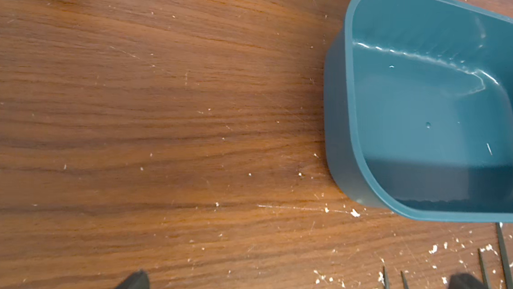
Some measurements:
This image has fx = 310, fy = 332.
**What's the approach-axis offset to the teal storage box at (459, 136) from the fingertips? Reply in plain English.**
In the gripper's forward direction, the gap from the tips to the teal storage box at (459, 136) measures 19.3cm.

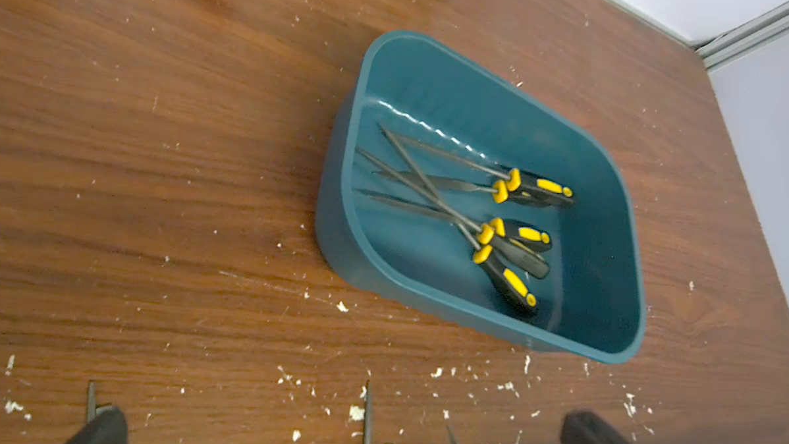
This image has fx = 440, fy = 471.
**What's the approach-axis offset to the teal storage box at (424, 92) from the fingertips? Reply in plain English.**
In the gripper's forward direction, the gap from the tips to the teal storage box at (424, 92) measures 25.9cm.

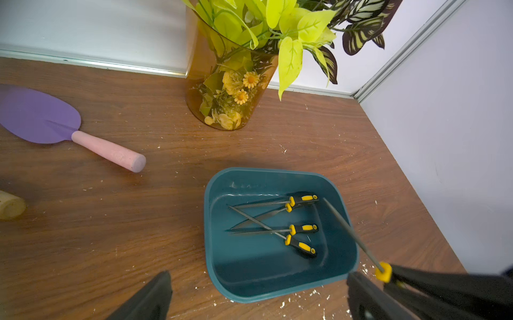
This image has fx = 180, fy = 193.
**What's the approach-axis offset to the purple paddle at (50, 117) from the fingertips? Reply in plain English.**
In the gripper's forward direction, the gap from the tips to the purple paddle at (50, 117) measures 20.4cm.

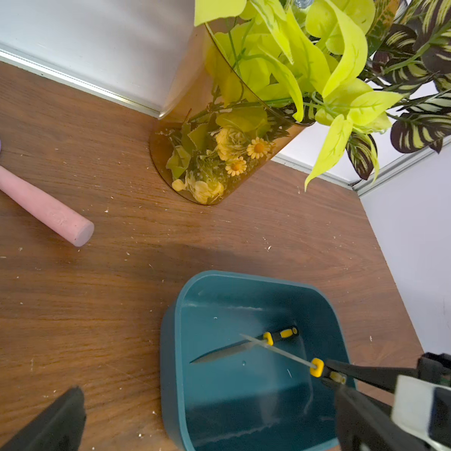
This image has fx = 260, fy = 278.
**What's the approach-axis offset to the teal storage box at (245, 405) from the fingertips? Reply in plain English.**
In the gripper's forward direction, the gap from the tips to the teal storage box at (245, 405) measures 12.6cm.

